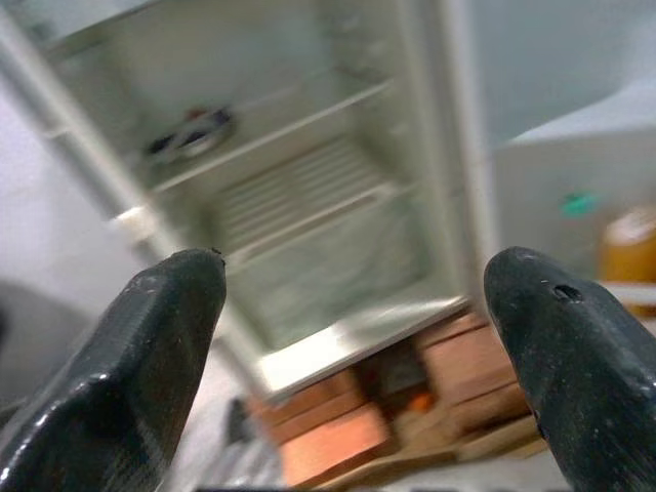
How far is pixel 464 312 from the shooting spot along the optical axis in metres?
0.81

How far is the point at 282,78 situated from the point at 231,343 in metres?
0.51

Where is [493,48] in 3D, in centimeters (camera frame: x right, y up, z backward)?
(15.0, 17.9, -38.4)

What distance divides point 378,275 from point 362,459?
14.47 inches

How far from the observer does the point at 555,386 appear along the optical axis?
0.241 ft

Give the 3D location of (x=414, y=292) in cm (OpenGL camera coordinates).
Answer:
(16.6, -10.2, -84.0)

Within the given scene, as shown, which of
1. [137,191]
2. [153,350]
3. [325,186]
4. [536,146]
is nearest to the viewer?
[153,350]

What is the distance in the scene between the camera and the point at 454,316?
81.3 centimetres

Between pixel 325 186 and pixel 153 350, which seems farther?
pixel 325 186

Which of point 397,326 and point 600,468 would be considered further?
point 397,326

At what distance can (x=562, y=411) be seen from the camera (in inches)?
2.82

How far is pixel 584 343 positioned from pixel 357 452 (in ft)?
2.79

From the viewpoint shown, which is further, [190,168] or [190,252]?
[190,168]

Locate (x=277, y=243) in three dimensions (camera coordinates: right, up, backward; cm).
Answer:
(-9.3, -0.2, -70.5)

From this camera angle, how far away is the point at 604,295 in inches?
2.76

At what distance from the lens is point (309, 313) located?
812mm

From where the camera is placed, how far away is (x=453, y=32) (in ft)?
1.45

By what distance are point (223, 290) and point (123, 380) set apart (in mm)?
47

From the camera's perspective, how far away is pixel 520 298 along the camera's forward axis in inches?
3.28

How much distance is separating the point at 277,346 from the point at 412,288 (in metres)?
0.30

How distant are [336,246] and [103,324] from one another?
2.254ft

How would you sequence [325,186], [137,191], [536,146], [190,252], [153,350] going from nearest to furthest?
[153,350] → [190,252] → [536,146] → [137,191] → [325,186]

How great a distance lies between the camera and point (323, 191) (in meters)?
0.76
